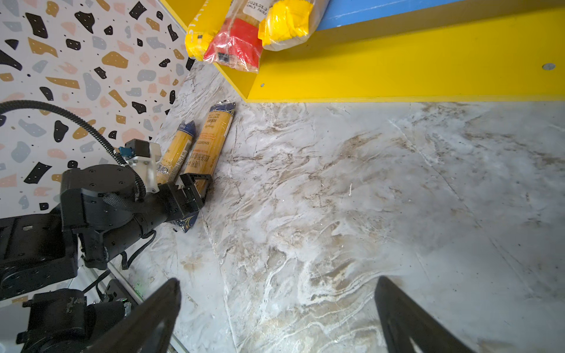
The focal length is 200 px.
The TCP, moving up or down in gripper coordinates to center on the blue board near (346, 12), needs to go 140 mm up.
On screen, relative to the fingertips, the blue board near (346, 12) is higher.
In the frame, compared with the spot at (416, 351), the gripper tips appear higher.
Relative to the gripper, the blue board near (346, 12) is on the right.
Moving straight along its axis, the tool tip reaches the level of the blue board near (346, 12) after 216 mm.
